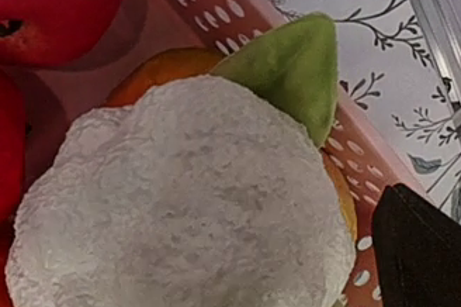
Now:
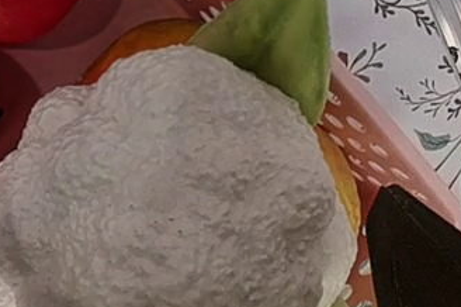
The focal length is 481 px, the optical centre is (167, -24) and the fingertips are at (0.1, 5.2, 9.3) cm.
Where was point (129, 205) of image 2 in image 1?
[167, 213]
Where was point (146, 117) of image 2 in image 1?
[181, 138]
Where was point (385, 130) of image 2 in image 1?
[381, 153]
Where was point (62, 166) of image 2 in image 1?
[107, 179]
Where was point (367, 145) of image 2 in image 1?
[365, 167]
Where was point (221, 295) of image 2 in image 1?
[243, 289]
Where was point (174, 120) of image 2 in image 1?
[205, 141]
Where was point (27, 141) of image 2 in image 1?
[67, 156]
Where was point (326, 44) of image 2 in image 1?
[334, 78]
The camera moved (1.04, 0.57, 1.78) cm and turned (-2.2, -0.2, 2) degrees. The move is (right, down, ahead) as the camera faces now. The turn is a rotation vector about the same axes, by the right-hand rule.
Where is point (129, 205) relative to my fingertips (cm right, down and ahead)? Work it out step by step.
In image 1: (167, 213)
Lens distortion: too large to triangulate
Estimated depth ≈ 9.3 cm
Right of the camera ≈ -0.8 cm
Down from the camera ≈ 4.8 cm
From the fingertips = (right, down, depth) - fingertips = (-0.8, 4.8, 9.3) - (0.1, 5.2, 9.3) = (-0.9, -0.4, 0.0) cm
Is that point where the fingertips would close? yes
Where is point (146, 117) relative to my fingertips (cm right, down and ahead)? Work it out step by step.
In image 1: (181, 138)
Lens distortion: small
Without the rotation = (181, 138) rotated by (2.2, 0.2, -2) degrees = (188, 117)
Parallax in x = 188 - 146 = 42 px
Pixels from centre = 188 - 167 = 21 px
Depth = (focal length · move right - pixels from centre · move ahead) / parallax = (481 · 1.04 - 21 · 1.78) / 42 = (500.24 - 37.38) / 42 = 462.86 / 42 = 11.0 cm
Right of the camera = (x - centre x) · depth / focal length = (146 - 167) · 11.0 / 481 = -0.5 cm
Down from the camera = (y - centre y) · depth / focal length = (117 - (-24)) · 11.0 / 481 = 3.2 cm
From the fingertips = (right, down, depth) - fingertips = (-0.5, 3.2, 11.0) - (0.1, 5.2, 9.3) = (-0.6, -2.0, 1.7) cm
Is that point where the fingertips would close? no
